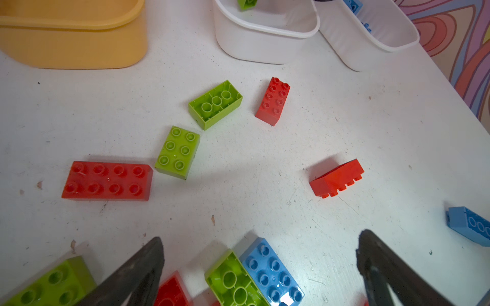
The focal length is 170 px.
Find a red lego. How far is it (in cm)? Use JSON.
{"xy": [97, 181], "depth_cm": 15.8}
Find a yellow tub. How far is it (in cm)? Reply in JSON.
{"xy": [62, 34], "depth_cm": 16.0}
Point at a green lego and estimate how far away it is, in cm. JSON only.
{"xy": [228, 279], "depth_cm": 15.7}
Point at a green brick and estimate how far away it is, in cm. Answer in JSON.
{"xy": [220, 101], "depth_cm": 22.3}
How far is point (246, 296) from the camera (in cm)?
15.4
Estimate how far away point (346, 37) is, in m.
0.321
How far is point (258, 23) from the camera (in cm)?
32.2
